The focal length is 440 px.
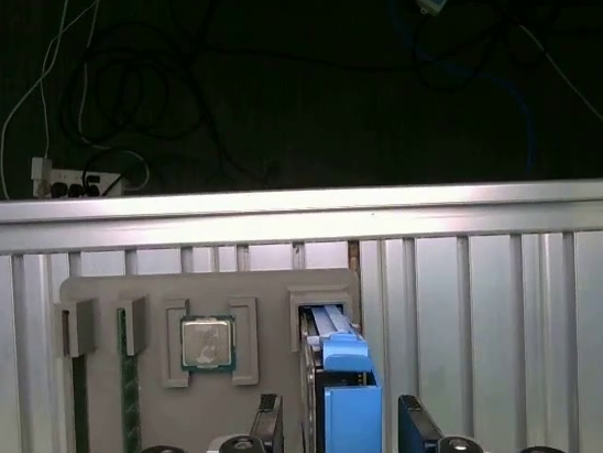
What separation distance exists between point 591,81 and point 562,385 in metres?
1.135

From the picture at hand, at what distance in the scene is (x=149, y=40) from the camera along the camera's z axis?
1154 millimetres

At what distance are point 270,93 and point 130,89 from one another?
36.5 centimetres

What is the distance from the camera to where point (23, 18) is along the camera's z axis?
117.1 centimetres

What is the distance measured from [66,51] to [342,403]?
1.302 metres

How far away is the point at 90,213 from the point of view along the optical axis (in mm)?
311

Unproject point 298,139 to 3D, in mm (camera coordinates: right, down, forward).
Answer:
(-6, -225, 1141)

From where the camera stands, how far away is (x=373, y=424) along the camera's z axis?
5.97 inches

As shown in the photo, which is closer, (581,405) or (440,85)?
(581,405)

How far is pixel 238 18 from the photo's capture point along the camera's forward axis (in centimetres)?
114.5

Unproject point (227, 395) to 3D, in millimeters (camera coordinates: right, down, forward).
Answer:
(-52, 117, 300)

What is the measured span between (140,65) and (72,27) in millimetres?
208

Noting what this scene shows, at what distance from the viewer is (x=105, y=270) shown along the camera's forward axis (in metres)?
0.309

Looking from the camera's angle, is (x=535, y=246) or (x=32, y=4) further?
(x=32, y=4)

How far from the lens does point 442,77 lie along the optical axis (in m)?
1.140

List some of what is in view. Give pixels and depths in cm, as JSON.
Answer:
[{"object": "long green memory stick", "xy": [131, 381], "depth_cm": 28.8}, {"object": "shiny square chip", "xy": [207, 341], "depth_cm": 28.9}, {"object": "disk", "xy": [343, 352], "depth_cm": 15.8}, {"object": "grey tray", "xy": [265, 291], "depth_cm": 30.3}]

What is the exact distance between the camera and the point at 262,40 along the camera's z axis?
3.753 ft
